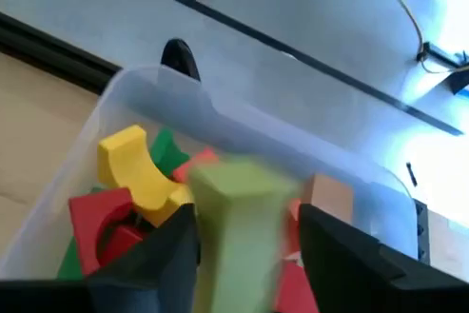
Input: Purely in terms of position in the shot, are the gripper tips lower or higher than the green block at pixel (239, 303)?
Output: higher
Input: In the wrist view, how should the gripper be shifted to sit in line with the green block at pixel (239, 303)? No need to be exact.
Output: left by 0 centimetres and down by 3 centimetres
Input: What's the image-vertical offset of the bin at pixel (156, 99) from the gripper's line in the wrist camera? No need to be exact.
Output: up by 3 centimetres
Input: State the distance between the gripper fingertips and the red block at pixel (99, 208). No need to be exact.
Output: around 8 centimetres
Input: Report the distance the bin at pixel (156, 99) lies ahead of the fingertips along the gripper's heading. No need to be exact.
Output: around 11 centimetres
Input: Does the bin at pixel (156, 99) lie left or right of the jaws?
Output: left
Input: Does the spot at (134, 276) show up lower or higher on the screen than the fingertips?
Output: lower
